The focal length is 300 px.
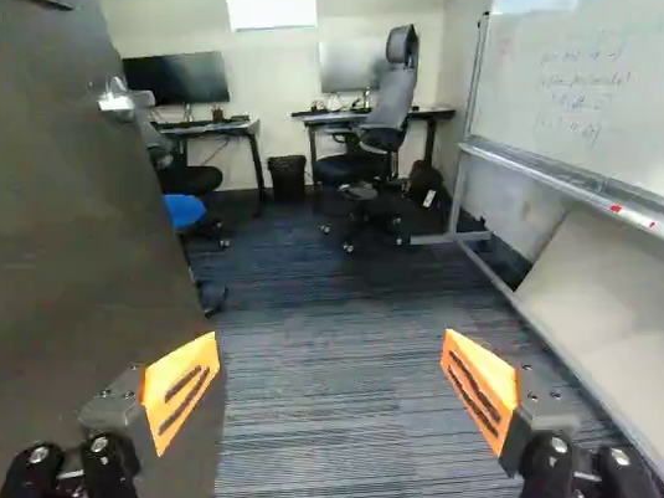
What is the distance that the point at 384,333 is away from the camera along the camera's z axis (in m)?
1.34

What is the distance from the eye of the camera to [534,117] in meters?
1.19

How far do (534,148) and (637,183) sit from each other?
45.1 centimetres

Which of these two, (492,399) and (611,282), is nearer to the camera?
(492,399)

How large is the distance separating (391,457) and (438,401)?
27.1cm

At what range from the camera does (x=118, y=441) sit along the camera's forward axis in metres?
0.10

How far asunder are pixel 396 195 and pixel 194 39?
2180mm

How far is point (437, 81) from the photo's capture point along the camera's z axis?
2850 mm

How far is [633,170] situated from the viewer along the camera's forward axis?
82.0 cm

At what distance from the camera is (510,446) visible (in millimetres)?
112

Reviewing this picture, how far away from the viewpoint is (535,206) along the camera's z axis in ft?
5.26

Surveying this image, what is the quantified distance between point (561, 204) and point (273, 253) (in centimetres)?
162.0

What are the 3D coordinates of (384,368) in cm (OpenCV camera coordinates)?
(20.8, 48.2, 116.4)

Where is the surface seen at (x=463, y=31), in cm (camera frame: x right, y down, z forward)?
(97.2, -160.5, 234.0)

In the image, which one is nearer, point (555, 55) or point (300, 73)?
point (555, 55)

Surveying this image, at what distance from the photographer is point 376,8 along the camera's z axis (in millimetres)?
2549

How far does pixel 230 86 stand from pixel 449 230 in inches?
89.00

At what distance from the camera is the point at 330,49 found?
99.99 inches

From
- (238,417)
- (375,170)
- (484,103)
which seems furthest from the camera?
(375,170)

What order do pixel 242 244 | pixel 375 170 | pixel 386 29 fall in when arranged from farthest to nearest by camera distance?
pixel 386 29
pixel 242 244
pixel 375 170

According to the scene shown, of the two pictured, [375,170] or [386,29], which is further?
[386,29]

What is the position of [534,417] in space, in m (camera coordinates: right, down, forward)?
(0.078, 0.065, 0.110)

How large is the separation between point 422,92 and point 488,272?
2.05 metres
